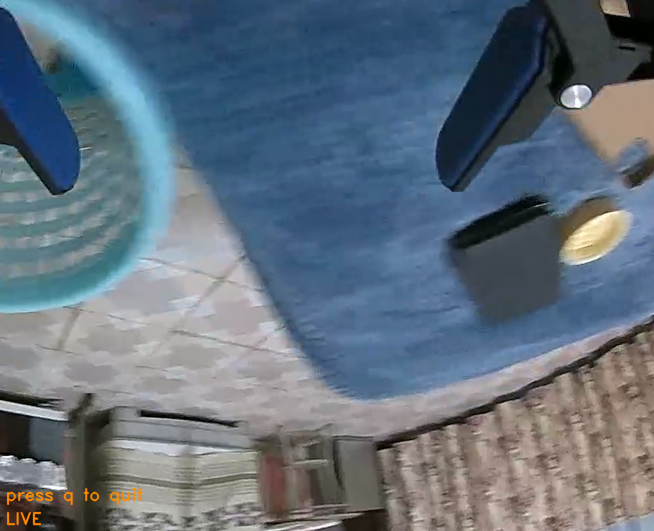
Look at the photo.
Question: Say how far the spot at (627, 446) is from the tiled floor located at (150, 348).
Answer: 7.8 feet

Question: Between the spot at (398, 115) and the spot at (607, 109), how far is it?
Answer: 0.5 feet

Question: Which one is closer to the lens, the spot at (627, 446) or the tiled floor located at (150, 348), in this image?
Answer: The tiled floor located at (150, 348)

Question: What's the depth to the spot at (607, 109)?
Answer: 0.7 feet

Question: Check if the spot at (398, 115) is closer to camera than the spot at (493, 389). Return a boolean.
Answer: True

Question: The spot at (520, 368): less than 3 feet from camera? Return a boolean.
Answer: False

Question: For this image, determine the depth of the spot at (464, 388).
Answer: 7.7 feet

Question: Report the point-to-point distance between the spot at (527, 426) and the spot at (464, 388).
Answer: 1.8 feet

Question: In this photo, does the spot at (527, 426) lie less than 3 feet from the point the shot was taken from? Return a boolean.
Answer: False

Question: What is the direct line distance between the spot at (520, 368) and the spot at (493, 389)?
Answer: 1.0 feet

